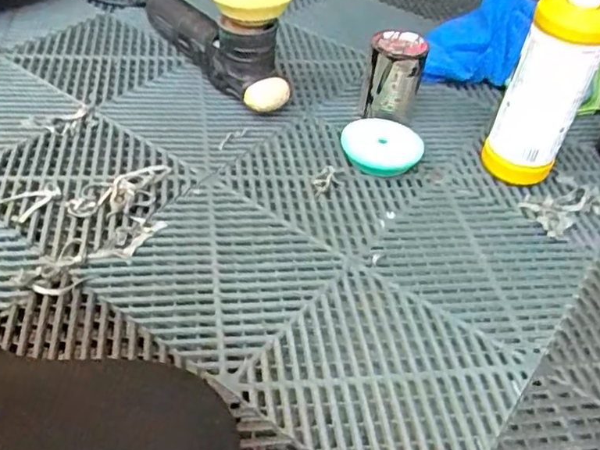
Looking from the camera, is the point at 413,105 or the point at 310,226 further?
the point at 413,105

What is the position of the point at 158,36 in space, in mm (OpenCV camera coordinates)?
(-208, -278, 906)

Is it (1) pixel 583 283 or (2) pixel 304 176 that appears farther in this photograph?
(2) pixel 304 176

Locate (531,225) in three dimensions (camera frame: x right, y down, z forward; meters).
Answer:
(0.264, 0.001, 0.703)

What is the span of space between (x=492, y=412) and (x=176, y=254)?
32.6 centimetres

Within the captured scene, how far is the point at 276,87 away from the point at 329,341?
36.8 cm

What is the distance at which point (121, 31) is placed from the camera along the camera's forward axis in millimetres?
945

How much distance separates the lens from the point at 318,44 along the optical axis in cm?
99.1

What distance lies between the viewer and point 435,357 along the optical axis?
0.552 m

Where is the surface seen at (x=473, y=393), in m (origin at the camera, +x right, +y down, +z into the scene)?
(0.150, 0.146, 0.528)

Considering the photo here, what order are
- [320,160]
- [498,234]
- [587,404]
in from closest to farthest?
[587,404] → [498,234] → [320,160]

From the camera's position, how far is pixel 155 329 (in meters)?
0.535

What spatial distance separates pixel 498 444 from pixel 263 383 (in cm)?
19.7

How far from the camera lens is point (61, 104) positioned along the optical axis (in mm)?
781

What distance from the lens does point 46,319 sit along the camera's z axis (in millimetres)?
536

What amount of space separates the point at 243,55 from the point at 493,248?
0.380 m

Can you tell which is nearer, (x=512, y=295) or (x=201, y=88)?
(x=512, y=295)

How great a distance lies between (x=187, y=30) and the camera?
857 mm

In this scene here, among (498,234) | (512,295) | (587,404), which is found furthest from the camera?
(498,234)

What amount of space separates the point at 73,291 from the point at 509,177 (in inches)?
20.60

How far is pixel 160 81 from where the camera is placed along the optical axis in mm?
846

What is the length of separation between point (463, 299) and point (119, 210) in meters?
0.362

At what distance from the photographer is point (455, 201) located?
0.719 m
